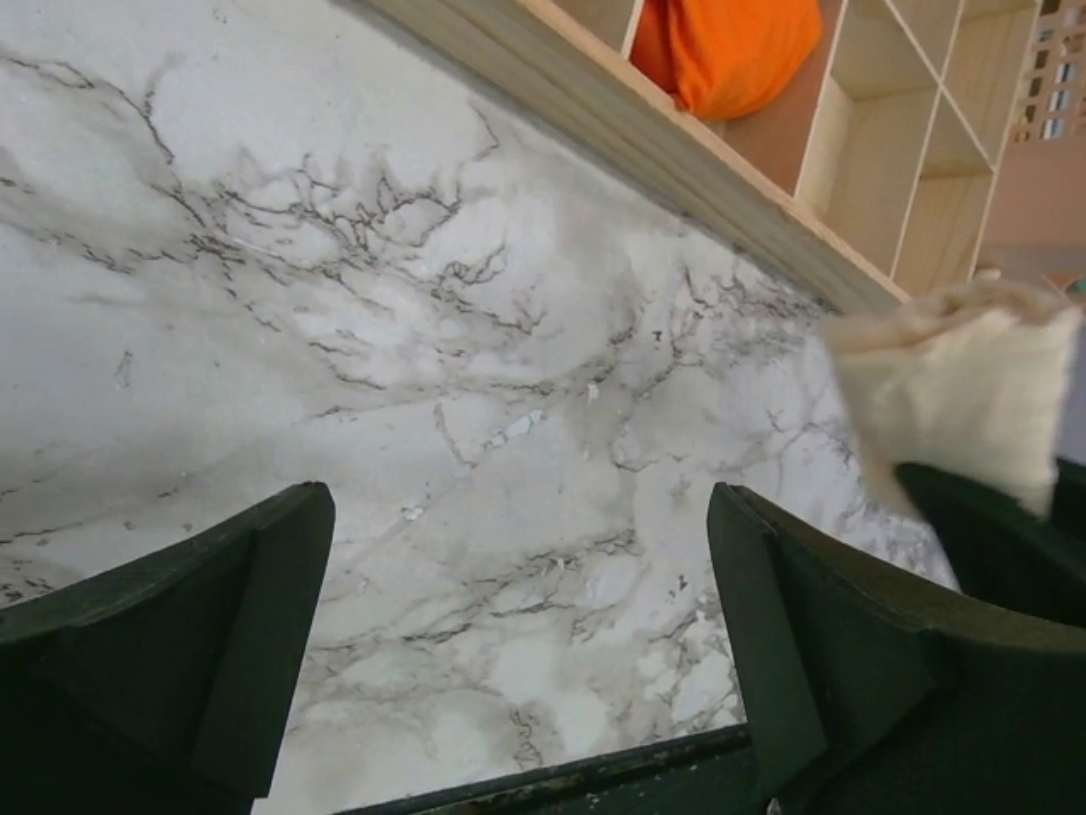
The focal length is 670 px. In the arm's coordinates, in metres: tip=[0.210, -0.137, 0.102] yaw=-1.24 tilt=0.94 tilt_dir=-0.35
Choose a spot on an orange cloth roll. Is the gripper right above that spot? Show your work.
Orange cloth roll: pixel (722, 55)
Spot straight below the gripper: (342, 432)
Offset right in the image: about 0.113 m
Offset up in the image: about 0.123 m
Image right, in the arm's axes = (cos(yaw), sin(yaw)) = (cos(-1.24), sin(-1.24)) = (0.325, -0.946)
Image up, in the arm's axes = (-sin(yaw), cos(yaw)) = (0.946, 0.325)
Move = offset right * image right + offset up * image up = 0.113 * (0.325, -0.946) + 0.123 * (0.946, 0.325) = (0.153, -0.067) m
New position = tip + move = (0.210, -0.137) + (0.153, -0.067) = (0.363, -0.204) m
Length of the move = sqrt(0.153^2 + (-0.067)^2) = 0.167 m
Lined up (within 0.02 m)? 0.167 >= 0.02, so no
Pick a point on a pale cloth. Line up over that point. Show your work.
Pale cloth: pixel (956, 381)
Spot straight below the gripper: (342, 432)
Offset right in the image: about 0.130 m
Offset up in the image: about 0.020 m
Image right, in the arm's axes = (cos(yaw), sin(yaw)) = (cos(-1.24), sin(-1.24)) = (0.325, -0.946)
Image up, in the arm's axes = (-sin(yaw), cos(yaw)) = (0.946, 0.325)
Move = offset right * image right + offset up * image up = 0.130 * (0.325, -0.946) + 0.020 * (0.946, 0.325) = (0.061, -0.116) m
New position = tip + move = (0.210, -0.137) + (0.061, -0.116) = (0.271, -0.253) m
Length of the move = sqrt(0.061^2 + (-0.116)^2) = 0.131 m
Already lined up (within 0.02 m)? 0.131 >= 0.02, so no
